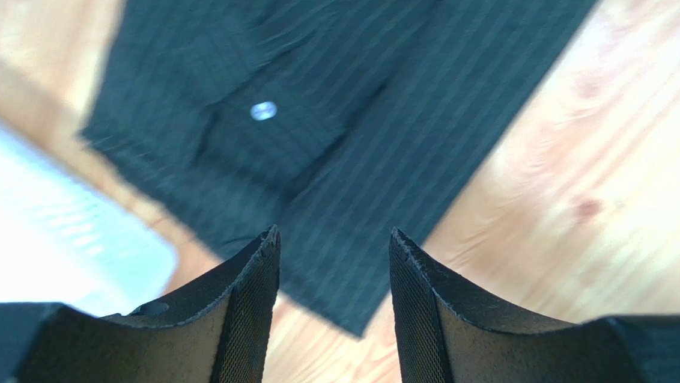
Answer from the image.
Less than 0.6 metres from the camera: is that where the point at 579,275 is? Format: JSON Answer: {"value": true}
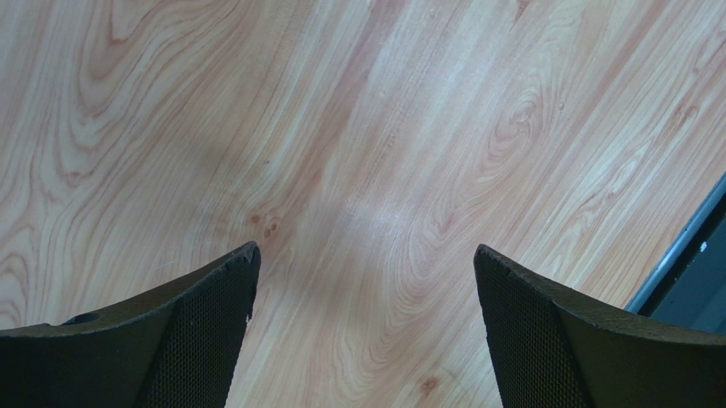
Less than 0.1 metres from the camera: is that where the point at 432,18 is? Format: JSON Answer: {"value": false}
